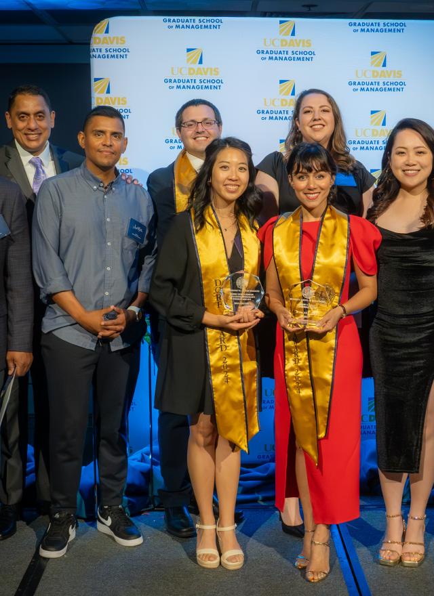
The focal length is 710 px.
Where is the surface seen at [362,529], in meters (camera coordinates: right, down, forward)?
(0.64, 1.02, 3.15)

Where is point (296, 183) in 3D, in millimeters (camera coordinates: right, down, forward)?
(292, -422, 2637)

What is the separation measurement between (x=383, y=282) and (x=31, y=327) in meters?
1.45

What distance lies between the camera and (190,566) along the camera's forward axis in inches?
110

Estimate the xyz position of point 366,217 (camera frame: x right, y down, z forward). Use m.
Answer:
(0.63, -0.34, 2.99)

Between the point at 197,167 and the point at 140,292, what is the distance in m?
0.65

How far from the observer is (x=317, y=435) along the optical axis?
8.71 feet

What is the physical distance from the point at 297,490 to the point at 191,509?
0.66 meters

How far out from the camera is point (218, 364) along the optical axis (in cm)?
272

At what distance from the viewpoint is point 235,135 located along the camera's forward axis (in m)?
3.88

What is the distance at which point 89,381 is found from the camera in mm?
2928

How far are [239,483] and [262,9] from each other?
4.10 meters

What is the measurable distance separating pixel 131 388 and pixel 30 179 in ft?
3.42

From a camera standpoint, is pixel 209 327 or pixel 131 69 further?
pixel 131 69

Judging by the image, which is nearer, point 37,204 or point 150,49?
point 37,204

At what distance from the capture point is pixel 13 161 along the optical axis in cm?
318

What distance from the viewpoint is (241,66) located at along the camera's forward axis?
384cm

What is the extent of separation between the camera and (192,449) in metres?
2.80

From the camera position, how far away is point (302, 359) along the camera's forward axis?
2676mm

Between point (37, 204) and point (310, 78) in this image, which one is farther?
point (310, 78)

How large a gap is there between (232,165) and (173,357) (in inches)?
29.9
